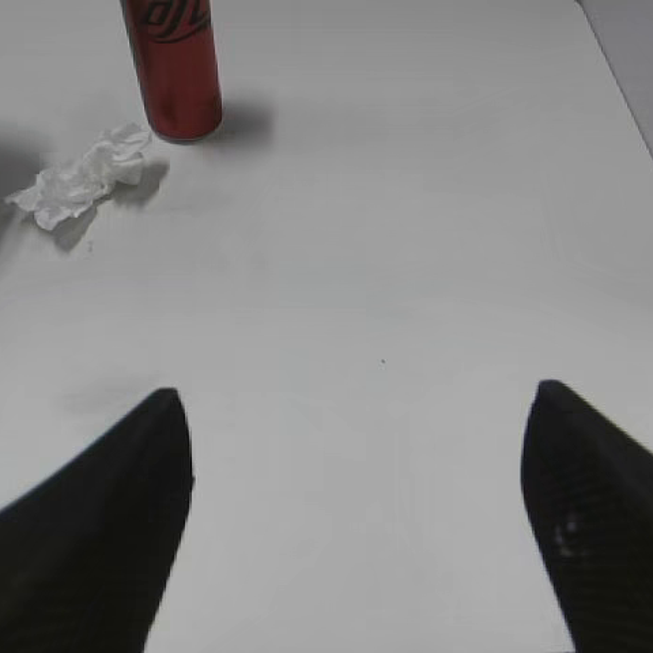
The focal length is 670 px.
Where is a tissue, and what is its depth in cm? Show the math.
Pixel: (68, 189)
Opposite edges: (33, 213), (150, 139)
Size in the image = √((150 - 33)² + (213 - 139)²) = 138 px
Physical size ≈ 8.5 cm
Distance = focal length · physical size / size in the image = 670 · 8.5 / 138 = 41.3 cm
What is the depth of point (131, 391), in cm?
36.1
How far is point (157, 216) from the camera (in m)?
0.437
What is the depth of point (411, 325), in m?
0.397
